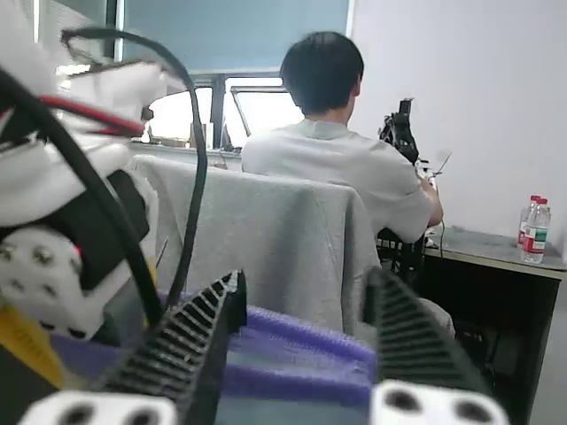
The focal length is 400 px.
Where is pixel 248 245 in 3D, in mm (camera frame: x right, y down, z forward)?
(-44, 53, 594)

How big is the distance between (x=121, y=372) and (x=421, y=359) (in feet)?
0.210

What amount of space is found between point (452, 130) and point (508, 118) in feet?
0.668

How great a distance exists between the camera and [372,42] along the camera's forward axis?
5.908 ft

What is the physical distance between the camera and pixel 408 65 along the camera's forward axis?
1727mm

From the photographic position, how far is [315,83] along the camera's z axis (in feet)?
2.759

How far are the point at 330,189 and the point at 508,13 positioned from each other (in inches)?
56.82

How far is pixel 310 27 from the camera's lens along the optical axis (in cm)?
195.6

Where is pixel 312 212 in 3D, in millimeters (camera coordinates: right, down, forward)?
(49, 4, 567)

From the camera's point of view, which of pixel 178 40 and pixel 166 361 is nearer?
pixel 166 361

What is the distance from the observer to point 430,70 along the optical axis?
168.3 cm

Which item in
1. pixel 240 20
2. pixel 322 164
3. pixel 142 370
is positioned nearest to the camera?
pixel 142 370

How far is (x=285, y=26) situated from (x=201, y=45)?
56.5 cm

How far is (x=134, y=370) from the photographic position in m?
0.086

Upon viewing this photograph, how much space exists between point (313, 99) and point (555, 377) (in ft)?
4.142

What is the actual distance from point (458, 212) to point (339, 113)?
1013 mm

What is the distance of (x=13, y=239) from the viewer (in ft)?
0.381

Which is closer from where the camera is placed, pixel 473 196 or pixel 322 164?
pixel 322 164

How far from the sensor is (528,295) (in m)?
1.405

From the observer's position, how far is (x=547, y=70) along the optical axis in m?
1.469

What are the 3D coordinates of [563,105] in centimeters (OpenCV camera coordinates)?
(103.1, -37.7, 144.9)

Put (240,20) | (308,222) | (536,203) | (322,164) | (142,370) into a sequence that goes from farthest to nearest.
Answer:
(240,20) → (536,203) → (322,164) → (308,222) → (142,370)

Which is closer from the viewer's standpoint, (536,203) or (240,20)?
(536,203)
